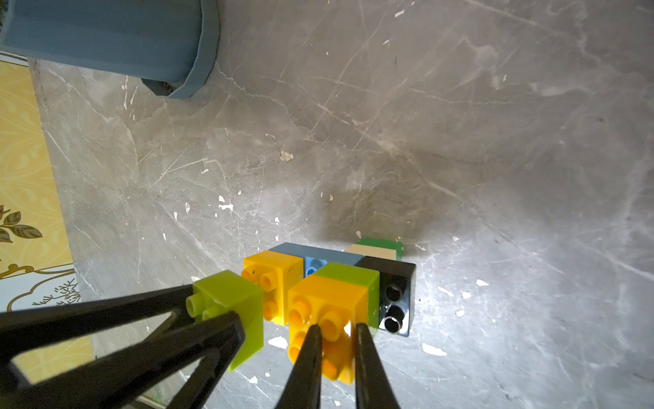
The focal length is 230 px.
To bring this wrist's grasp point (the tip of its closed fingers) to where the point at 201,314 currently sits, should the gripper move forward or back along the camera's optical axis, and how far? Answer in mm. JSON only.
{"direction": "forward", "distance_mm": 19}

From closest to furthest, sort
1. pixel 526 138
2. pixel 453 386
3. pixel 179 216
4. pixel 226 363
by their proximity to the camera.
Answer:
pixel 226 363 < pixel 526 138 < pixel 453 386 < pixel 179 216

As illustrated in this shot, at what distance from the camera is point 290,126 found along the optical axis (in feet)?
0.632

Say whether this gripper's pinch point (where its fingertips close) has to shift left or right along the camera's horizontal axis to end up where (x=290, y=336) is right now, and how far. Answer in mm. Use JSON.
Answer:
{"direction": "left", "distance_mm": 19}

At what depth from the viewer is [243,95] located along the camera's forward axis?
20.9cm

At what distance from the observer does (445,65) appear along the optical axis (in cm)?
14.1

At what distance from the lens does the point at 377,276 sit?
109mm

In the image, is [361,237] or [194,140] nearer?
[361,237]

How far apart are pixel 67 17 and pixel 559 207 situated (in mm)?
328

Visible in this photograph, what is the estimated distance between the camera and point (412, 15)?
0.145 meters

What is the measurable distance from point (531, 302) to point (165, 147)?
36.2cm

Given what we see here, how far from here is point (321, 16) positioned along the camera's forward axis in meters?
0.170

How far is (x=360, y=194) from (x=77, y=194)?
494mm

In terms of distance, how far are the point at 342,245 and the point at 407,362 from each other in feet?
0.314

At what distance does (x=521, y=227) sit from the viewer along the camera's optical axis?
135 mm

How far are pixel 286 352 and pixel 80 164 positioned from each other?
1.406 ft

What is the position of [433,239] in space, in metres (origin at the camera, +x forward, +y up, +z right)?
(0.156, -0.022, 0.067)

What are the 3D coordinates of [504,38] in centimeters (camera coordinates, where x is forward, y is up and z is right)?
(12.8, 8.7, 9.5)

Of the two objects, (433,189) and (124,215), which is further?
(124,215)

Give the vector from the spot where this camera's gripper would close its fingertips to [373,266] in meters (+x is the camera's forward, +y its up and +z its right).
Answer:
(0.027, 0.020, 0.020)

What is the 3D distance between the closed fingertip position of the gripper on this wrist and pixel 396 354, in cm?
11.1

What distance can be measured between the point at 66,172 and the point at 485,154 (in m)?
0.601

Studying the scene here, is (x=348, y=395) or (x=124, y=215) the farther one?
(x=124, y=215)

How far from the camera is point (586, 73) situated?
0.116 meters

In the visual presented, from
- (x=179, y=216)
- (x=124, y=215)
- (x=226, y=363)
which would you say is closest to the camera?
(x=226, y=363)

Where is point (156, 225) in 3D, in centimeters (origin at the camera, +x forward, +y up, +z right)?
(29.4, -2.4, -23.0)

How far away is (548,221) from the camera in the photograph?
0.130m
